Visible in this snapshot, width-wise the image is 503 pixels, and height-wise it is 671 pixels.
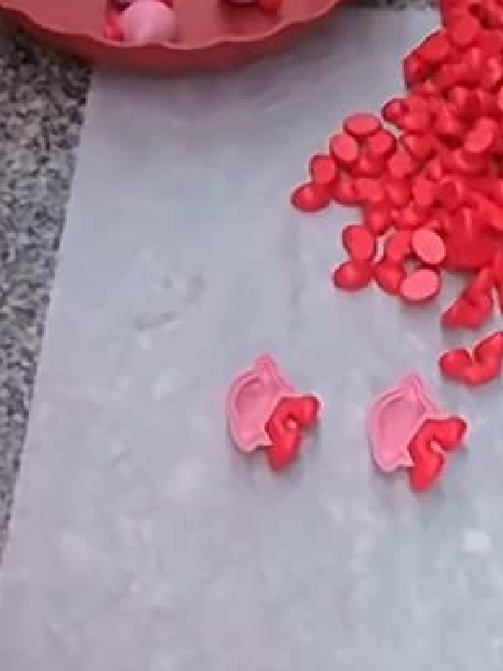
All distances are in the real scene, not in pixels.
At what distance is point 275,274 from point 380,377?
0.205 ft

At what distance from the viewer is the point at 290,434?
0.387 meters

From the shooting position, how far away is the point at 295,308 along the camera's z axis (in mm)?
425

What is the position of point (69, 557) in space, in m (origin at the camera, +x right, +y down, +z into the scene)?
(-0.065, 0.078, 0.369)

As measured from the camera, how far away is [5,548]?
0.373 metres

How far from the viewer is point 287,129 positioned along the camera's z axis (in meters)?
0.471

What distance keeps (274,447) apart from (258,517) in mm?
26

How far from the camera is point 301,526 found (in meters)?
0.383

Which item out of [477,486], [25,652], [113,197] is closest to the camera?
[25,652]

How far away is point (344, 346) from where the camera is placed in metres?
0.419

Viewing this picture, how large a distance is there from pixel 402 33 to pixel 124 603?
314mm

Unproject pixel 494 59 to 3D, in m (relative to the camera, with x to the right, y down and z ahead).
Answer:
(0.116, -0.131, 0.467)

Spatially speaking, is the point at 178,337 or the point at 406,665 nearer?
the point at 406,665

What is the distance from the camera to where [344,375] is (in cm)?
41.1

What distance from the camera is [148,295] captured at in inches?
16.80

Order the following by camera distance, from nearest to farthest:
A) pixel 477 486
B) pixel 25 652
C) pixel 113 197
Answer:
pixel 25 652
pixel 477 486
pixel 113 197

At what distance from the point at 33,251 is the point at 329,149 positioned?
14.3cm

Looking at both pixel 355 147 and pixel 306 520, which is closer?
pixel 306 520

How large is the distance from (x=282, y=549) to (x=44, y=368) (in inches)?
4.65

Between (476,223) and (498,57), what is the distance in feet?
0.330

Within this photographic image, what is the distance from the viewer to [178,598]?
369 millimetres

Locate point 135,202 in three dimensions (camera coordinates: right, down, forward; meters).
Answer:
(-0.053, -0.060, 0.450)
